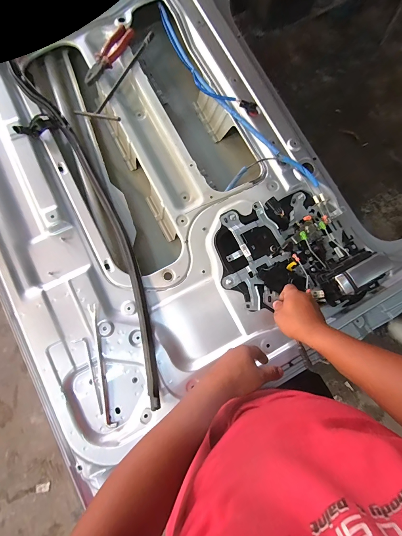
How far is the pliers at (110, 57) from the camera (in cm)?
69.6
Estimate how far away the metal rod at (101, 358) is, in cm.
55.1
